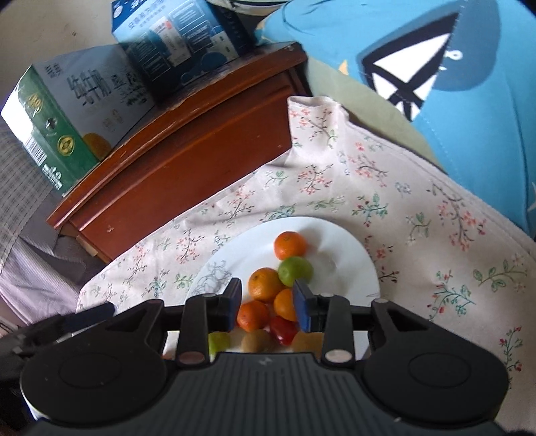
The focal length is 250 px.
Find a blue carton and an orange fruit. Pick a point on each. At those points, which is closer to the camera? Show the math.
Blue carton: pixel (176, 41), depth ~ 38.7 cm
Orange fruit: pixel (289, 244), depth ~ 24.1 cm
Comparison: 24.1 < 38.7
Closer: orange fruit
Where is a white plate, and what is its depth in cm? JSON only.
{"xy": [345, 271], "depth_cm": 21.5}
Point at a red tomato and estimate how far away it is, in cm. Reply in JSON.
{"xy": [283, 329], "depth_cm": 19.2}
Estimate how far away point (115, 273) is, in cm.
40.3
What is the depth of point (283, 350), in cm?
19.4
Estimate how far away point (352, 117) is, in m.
0.24
